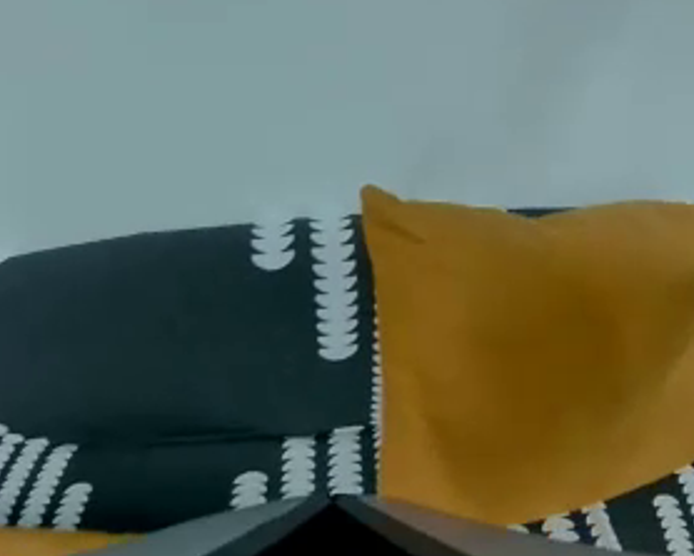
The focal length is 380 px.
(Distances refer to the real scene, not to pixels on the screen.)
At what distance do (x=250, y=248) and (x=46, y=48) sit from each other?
0.985 feet

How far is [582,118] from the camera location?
39.1 centimetres

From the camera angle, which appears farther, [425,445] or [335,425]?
[335,425]

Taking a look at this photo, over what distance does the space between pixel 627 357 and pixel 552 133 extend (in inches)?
10.33

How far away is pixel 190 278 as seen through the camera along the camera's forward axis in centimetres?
39.5

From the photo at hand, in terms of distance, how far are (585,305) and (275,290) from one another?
11.84 inches

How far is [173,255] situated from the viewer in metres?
0.395

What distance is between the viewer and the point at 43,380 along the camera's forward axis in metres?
0.425

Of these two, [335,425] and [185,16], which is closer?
[185,16]

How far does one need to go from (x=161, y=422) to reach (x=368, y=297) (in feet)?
1.122

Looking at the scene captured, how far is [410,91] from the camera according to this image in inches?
14.42

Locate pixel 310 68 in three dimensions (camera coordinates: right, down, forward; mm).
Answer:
(-34, -203, 346)

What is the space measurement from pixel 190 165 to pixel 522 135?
0.367 m

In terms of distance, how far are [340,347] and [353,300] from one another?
6.3 cm

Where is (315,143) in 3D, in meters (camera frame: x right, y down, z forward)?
(-0.032, -0.142, 0.389)

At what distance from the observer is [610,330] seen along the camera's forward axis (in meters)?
0.295

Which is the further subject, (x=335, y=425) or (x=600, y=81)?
(x=335, y=425)

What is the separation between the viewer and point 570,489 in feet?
1.129

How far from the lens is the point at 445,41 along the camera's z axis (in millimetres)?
339

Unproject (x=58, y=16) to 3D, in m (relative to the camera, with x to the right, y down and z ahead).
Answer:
(-0.273, -0.261, 0.277)

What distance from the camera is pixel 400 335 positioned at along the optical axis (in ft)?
0.997
